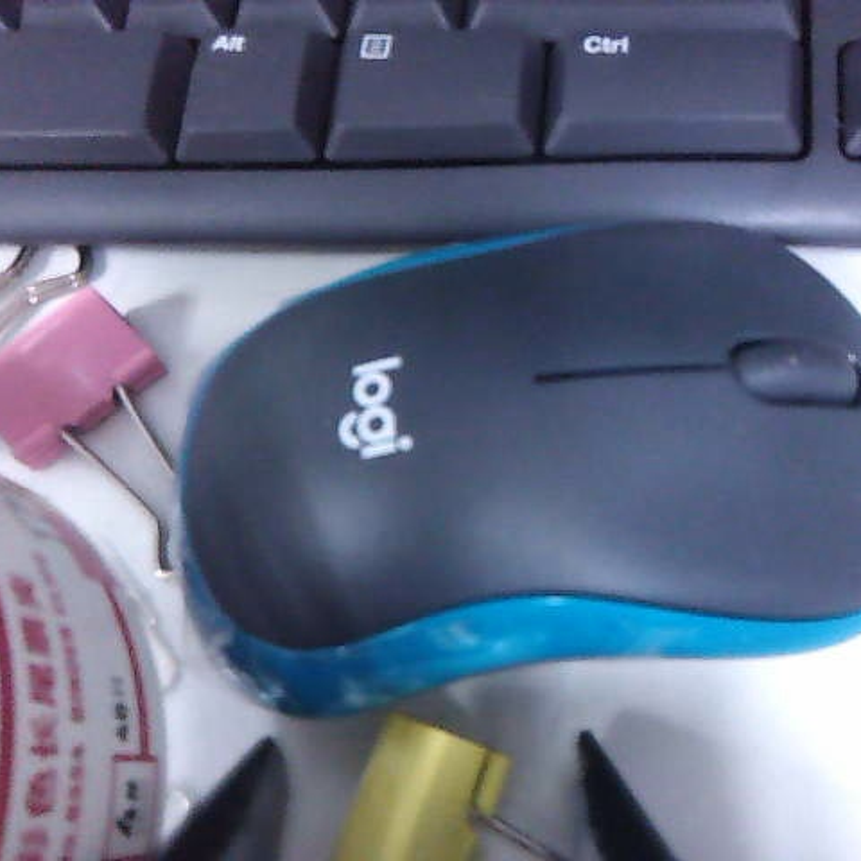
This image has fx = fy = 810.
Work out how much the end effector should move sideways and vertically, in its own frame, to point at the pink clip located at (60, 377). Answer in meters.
Left: 0.062 meters / up: 0.022 meters.
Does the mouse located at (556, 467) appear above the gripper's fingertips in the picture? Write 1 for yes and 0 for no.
1.
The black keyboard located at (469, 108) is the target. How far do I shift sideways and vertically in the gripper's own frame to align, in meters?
Right: 0.001 meters / up: 0.058 meters.
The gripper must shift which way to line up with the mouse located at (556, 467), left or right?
Right.
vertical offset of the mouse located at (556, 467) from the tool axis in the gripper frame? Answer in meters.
Up: 0.034 meters.
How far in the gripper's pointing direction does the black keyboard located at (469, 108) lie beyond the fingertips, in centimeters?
6.8 centimeters.
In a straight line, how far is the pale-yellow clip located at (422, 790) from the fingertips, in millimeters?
5 millimeters.
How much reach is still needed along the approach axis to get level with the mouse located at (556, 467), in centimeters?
0.8 centimeters.
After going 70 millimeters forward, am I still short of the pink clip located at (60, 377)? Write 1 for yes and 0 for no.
0
